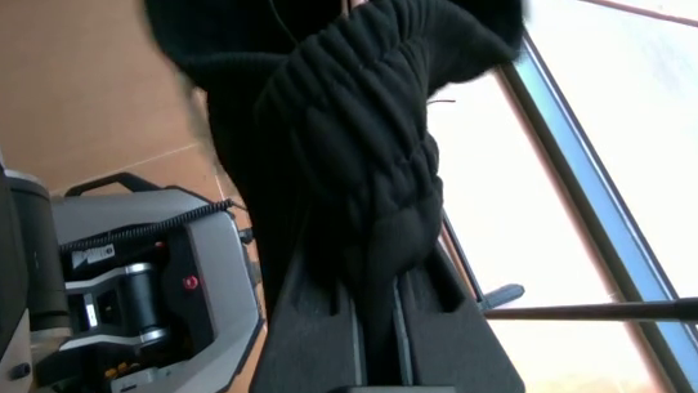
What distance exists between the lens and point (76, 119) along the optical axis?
1172 mm

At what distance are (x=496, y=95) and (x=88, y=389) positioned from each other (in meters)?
1.343

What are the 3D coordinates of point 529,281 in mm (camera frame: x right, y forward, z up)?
(513, 1201, -242)

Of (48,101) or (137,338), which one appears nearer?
(137,338)

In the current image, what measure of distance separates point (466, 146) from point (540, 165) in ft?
0.744

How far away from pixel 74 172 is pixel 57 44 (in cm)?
42.6

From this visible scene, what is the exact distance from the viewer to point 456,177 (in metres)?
1.258

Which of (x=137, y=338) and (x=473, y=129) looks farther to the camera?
(x=473, y=129)

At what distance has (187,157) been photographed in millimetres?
1171

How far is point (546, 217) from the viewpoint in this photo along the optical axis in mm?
1244

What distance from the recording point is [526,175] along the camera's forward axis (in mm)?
1269

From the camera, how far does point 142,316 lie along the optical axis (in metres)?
0.860

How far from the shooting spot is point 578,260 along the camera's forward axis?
4.003ft

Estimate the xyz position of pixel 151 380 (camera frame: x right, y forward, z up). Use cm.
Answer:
(-41.2, 83.5, -38.4)

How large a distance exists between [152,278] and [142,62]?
0.710m

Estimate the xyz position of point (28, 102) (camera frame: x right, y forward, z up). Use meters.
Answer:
(-0.948, 1.173, 0.279)

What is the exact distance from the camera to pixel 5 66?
119.6 cm

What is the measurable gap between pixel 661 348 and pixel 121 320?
4.598ft

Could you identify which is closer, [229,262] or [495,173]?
[229,262]

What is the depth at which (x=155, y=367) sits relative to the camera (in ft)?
2.867

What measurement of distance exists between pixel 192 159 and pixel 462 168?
79.5 cm
